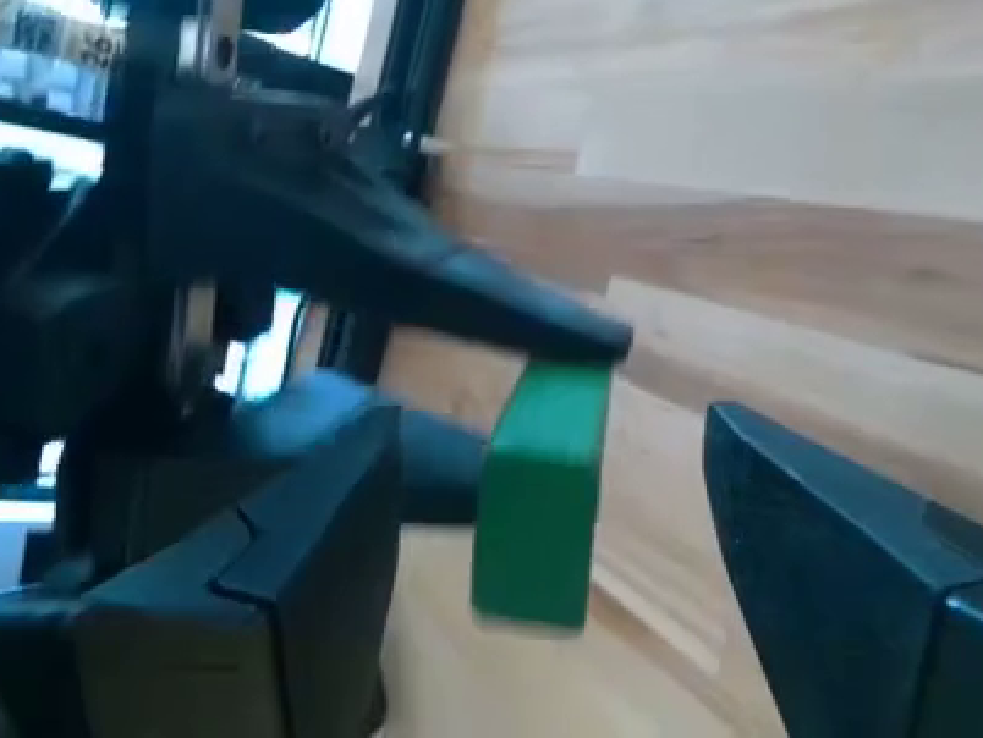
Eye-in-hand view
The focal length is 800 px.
the block depth value	4.1 in
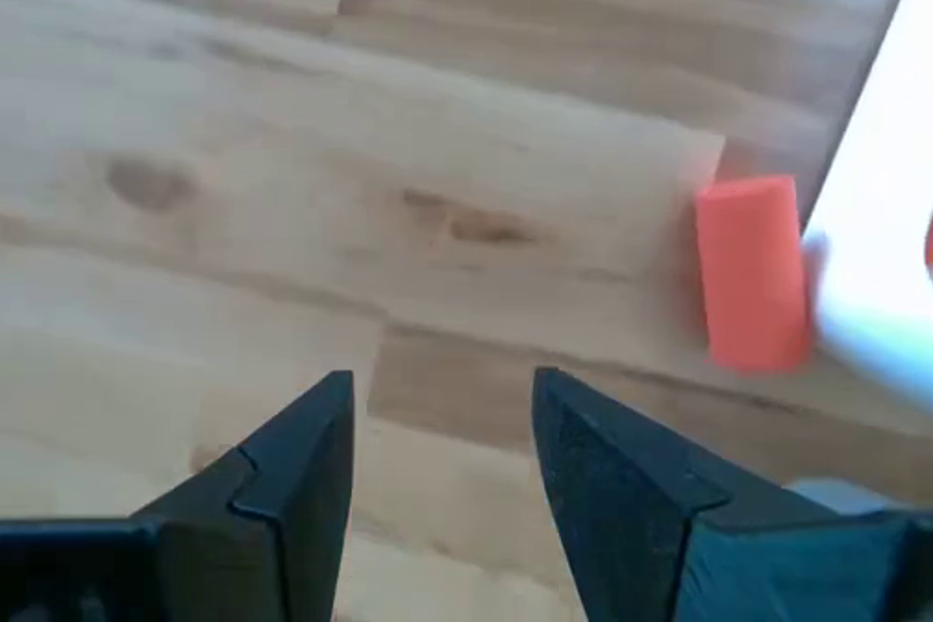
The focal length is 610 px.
the red block depth value	7.6 in
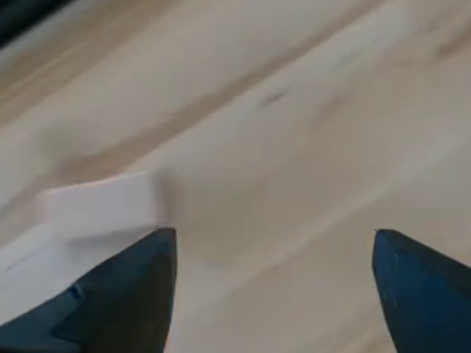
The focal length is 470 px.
the tan block depth value	9.6 in
